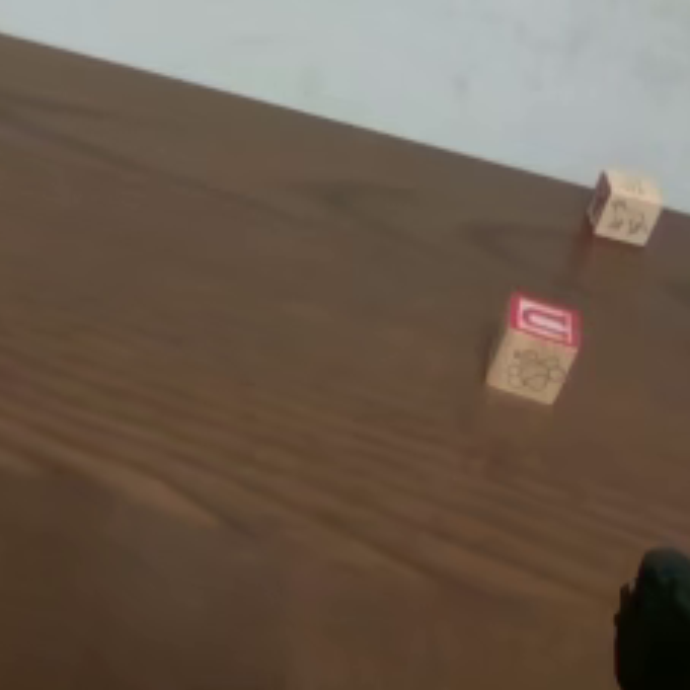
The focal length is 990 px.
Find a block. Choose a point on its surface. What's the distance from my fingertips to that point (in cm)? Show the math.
Where the fingertips would meet: at (254, 601), depth ≈ 9.5 cm
Block: at (536, 354), depth ≈ 40.5 cm
Ahead = object depth - fingertip depth = 40.5 - 9.5 = 31.0 cm
Right of the fingertips ≈ 11.3 cm
Down from the fingertips ≈ 0.8 cm
Total distance = sqrt(ahead^2 + right^2 + down^2) = sqrt(31.0^2 + 11.3^2 + 0.8^2) = 33.0 cm
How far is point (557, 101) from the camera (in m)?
0.589
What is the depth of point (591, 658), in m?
0.309
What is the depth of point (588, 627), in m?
0.318
